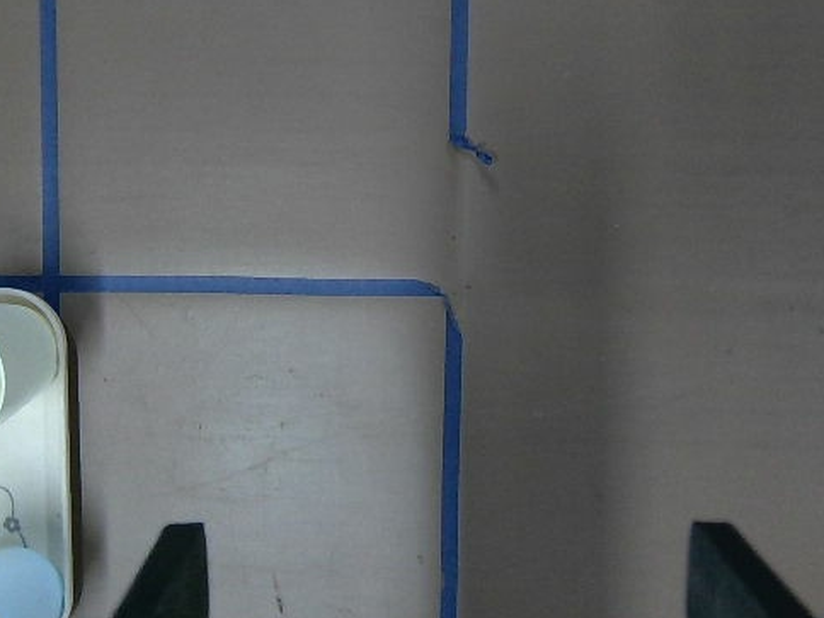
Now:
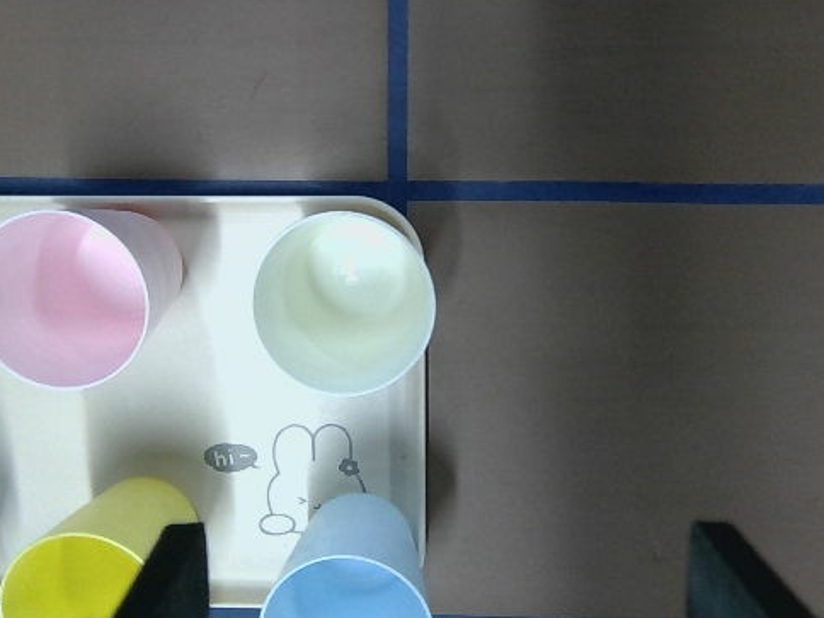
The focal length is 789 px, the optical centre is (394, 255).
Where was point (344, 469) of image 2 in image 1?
[8, 526]
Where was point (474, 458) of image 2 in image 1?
[122, 519]
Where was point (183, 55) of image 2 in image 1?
out of view
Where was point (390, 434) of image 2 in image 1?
[46, 496]
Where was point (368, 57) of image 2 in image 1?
[25, 171]
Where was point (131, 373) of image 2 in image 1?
out of view
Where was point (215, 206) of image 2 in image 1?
out of view
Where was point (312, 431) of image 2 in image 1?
out of view
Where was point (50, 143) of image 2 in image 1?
out of view
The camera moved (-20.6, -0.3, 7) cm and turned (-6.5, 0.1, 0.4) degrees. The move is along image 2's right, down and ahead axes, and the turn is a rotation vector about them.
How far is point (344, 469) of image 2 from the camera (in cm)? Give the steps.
Same point in image 1: (8, 526)
Lens distortion: small
Corrected for the turn = (8, 526) rotated by (6.5, -0.1, -0.4) degrees = (20, 432)
Disparity in x = 20 - 344 = -324 px
Pixels from centre = 20 - 394 = -374 px
Depth = (focal length · move right - pixels from centre · move ahead) / disparity = (789 · (-20.6) - (-374) · 7) / (-324) = (-16253.4 - (-2618)) / (-324) = -13635.4 / (-324) = 42.1 cm
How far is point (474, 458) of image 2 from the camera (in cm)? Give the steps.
Same point in image 1: (122, 519)
Lens distortion: small
Corrected for the turn = (122, 519) rotated by (6.5, -0.1, -0.4) degrees = (130, 425)
Disparity in x = 130 - 474 = -344 px
Pixels from centre = 130 - 394 = -264 px
Depth = (focal length · move right - pixels from centre · move ahead) / disparity = (789 · (-20.6) - (-264) · 7) / (-344) = (-16253.4 - (-1848)) / (-344) = -14405.4 / (-344) = 41.9 cm
